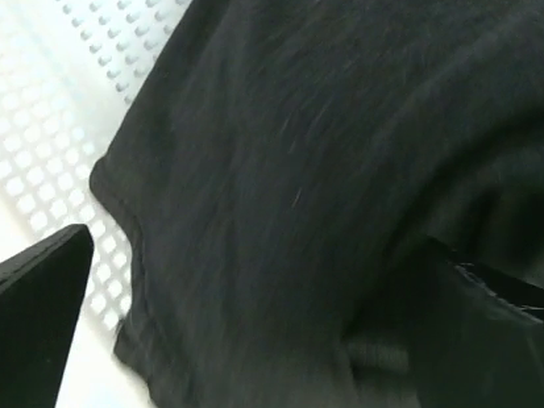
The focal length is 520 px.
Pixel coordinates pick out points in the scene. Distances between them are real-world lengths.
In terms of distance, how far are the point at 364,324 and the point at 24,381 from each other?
87mm

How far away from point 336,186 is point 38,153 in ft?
0.681

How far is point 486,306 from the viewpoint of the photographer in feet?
0.300

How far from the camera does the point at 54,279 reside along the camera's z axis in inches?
4.71

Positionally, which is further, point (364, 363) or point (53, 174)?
point (53, 174)

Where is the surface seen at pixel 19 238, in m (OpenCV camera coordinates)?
(-0.123, 0.017, 0.243)

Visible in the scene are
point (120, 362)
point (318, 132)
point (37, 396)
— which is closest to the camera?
point (37, 396)

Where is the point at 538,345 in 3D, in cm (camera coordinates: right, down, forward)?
(3.8, 2.0, 7.7)

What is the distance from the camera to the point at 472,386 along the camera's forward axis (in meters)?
0.099

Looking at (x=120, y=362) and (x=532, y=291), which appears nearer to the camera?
(x=532, y=291)

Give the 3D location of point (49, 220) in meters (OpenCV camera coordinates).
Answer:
(-0.116, 0.009, 0.262)

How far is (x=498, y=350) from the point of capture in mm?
88

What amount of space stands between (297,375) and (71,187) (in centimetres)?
18.8

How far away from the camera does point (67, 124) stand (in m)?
0.313

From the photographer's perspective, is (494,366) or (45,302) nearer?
(494,366)

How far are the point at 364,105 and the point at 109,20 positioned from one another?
0.746 ft

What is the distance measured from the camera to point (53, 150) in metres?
0.291

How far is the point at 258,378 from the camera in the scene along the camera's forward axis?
0.167 metres

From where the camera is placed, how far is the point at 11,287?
0.321ft

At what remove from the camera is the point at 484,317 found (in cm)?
9.2

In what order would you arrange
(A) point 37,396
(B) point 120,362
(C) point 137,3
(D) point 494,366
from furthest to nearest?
(C) point 137,3 → (B) point 120,362 → (A) point 37,396 → (D) point 494,366

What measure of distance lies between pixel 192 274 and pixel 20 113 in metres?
0.166

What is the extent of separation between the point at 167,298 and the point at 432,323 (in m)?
0.115
